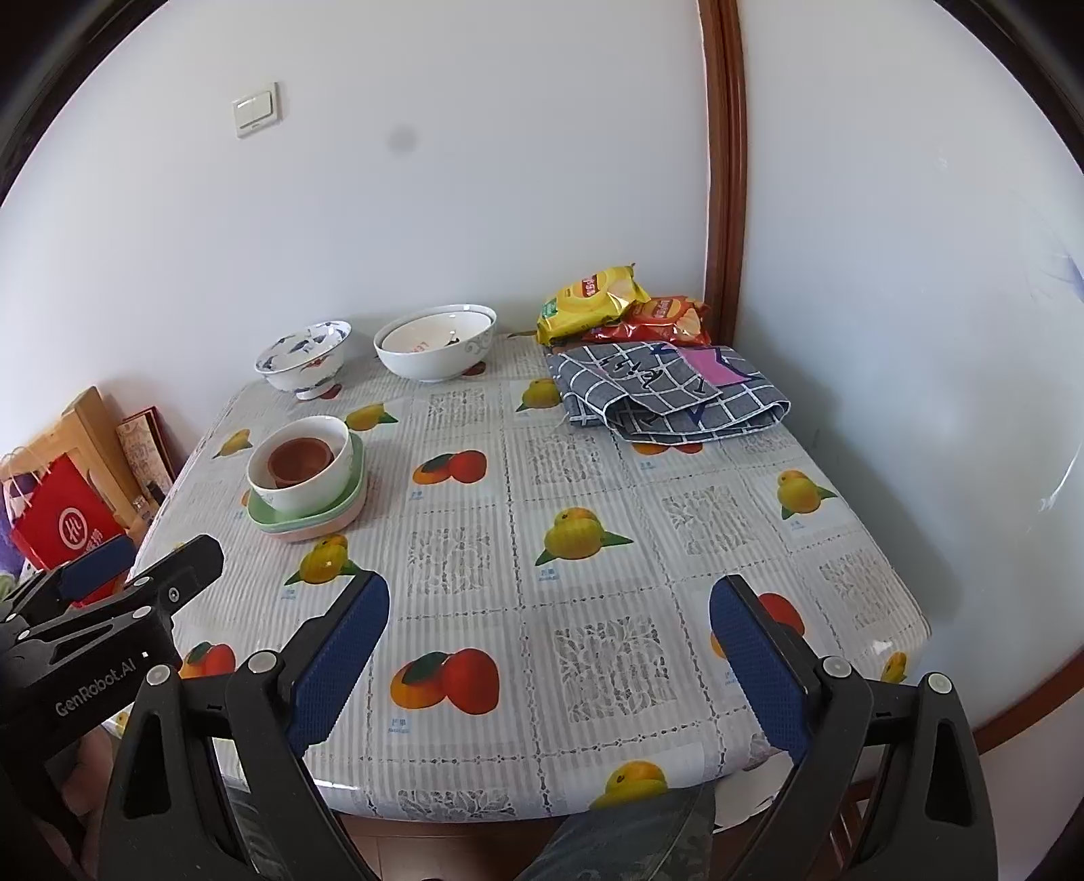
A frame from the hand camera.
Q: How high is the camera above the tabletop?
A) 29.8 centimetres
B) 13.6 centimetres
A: A) 29.8 centimetres
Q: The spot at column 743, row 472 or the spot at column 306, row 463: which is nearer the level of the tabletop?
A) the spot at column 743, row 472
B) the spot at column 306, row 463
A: A) the spot at column 743, row 472
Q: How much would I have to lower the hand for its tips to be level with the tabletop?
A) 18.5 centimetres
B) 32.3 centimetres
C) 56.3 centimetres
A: A) 18.5 centimetres
